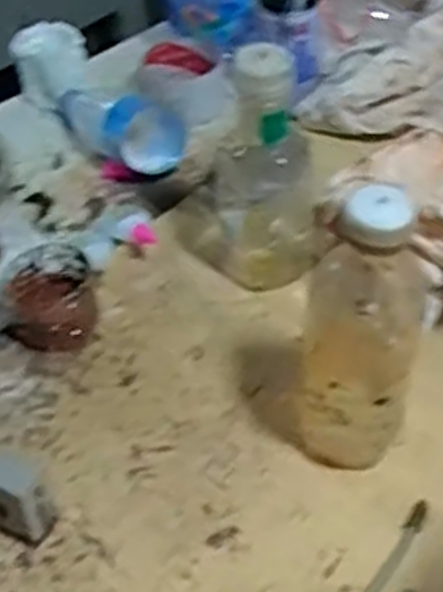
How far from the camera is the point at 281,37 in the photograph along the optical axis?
2.868 ft

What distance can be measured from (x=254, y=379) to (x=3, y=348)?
19.2 cm

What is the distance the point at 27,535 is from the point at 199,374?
165 millimetres

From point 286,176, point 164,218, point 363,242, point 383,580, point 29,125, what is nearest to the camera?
point 363,242

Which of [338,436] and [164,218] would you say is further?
[164,218]

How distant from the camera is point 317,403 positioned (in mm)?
597

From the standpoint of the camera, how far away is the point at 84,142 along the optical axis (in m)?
0.89

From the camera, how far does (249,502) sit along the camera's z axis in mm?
629

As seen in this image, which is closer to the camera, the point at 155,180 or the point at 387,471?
the point at 387,471

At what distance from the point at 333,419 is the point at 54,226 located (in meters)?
0.36

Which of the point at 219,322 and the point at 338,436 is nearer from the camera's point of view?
the point at 338,436

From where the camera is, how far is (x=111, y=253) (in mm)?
788

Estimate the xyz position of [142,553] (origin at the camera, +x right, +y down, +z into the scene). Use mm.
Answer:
(-48, 159, 610)

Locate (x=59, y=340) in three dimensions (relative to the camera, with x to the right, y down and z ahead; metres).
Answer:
(-0.122, 0.033, 0.729)

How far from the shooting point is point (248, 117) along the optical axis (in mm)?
643

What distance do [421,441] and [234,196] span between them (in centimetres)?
21.7

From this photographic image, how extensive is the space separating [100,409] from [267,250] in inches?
6.93

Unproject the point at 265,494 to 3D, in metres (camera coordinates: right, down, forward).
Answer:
(0.029, 0.129, 0.631)

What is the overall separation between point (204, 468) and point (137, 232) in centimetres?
22.3

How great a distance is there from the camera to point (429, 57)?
902 millimetres

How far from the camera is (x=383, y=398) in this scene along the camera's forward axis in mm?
580

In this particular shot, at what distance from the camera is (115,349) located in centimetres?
72.3

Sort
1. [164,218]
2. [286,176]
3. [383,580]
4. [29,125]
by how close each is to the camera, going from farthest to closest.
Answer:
[29,125] → [164,218] → [286,176] → [383,580]
